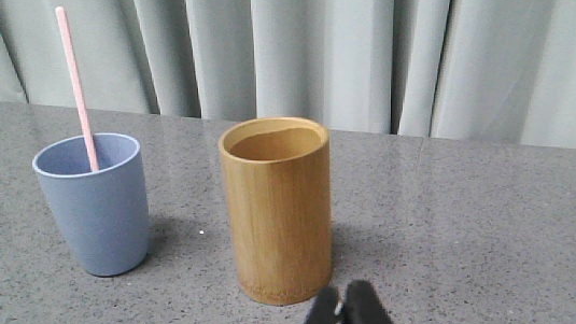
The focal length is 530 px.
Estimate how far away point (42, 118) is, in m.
0.753
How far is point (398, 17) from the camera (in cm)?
66.4
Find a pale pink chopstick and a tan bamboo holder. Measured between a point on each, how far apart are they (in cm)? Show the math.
Pale pink chopstick: pixel (68, 46), depth ≈ 43.8 cm
Tan bamboo holder: pixel (293, 275), depth ≈ 40.4 cm
Gap in the image plane ≈ 26.0 cm
Depth gap = 43.8 - 40.4 = 3.4 cm
Straight-line distance = √(gap in the image plane² + depth gap²) = √(26.0² + 3.4²) = 26.2 cm
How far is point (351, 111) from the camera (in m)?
0.712
